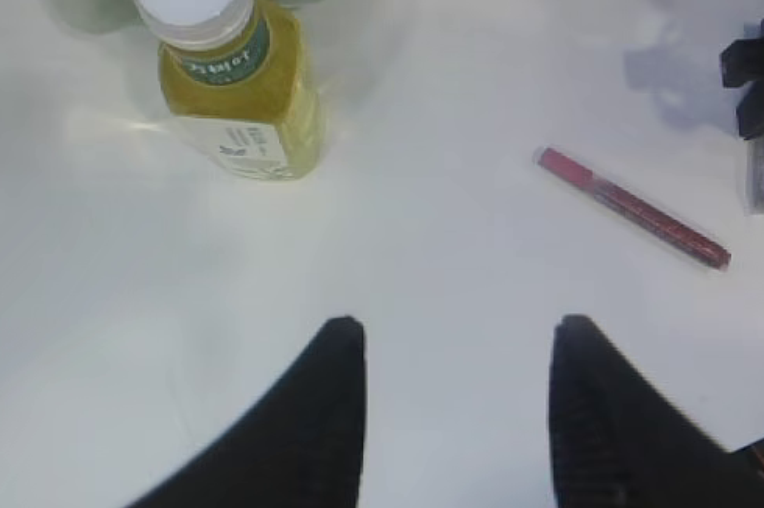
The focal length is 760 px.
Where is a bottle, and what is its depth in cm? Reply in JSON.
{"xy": [237, 88], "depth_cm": 33.0}
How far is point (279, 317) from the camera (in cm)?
45.0
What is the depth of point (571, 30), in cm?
50.6
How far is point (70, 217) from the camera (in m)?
0.46
